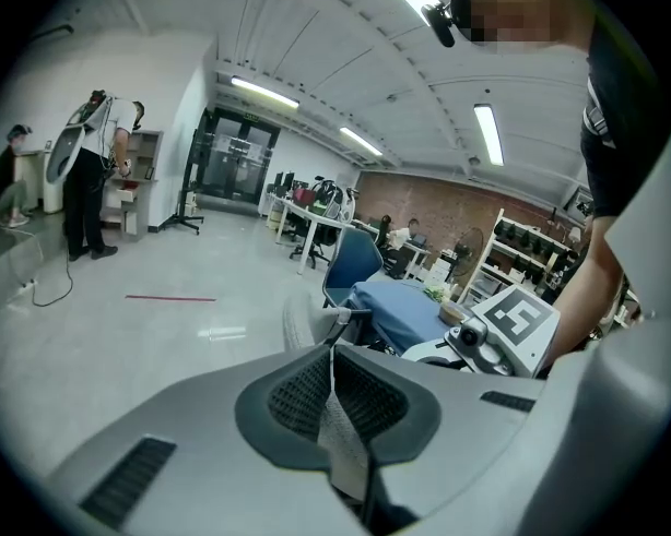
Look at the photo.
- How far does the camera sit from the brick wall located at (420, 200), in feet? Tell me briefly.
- About 12.6 ft.
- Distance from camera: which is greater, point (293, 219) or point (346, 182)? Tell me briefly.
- Point (346, 182) is further.
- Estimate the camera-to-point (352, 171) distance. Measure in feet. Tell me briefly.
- It's roughly 17.3 ft from the lens.
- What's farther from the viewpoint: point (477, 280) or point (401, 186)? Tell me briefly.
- Point (401, 186).
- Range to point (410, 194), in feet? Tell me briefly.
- 13.2 ft from the camera.
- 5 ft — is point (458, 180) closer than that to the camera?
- No.
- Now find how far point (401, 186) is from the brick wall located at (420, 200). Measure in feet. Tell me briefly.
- They're about 2.4 ft apart.
